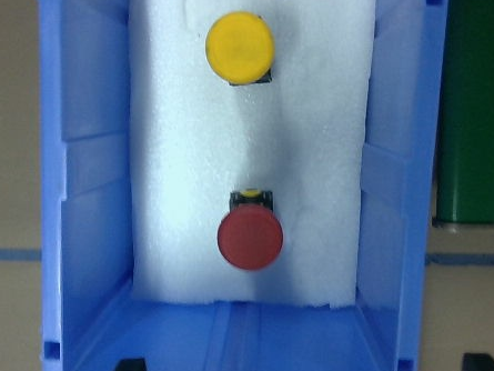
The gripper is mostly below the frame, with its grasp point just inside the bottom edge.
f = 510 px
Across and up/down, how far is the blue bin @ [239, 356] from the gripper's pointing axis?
3cm left, then 6cm down.
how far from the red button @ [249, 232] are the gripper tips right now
14cm.
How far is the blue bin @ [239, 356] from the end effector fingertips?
16cm.
